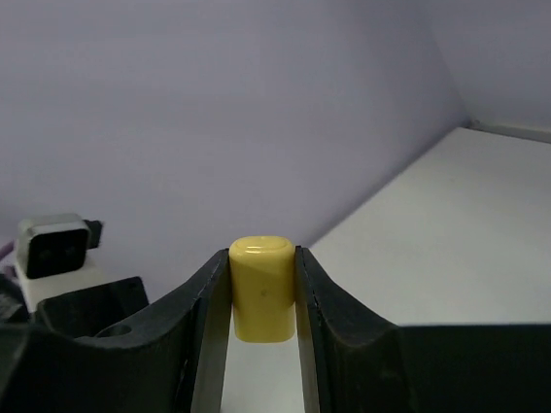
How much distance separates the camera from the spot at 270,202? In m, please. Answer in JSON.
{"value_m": 0.803}

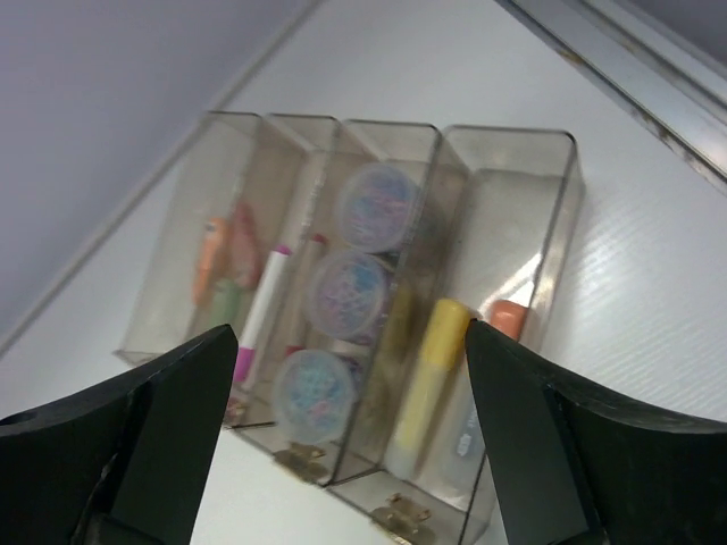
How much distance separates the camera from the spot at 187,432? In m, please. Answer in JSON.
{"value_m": 0.111}

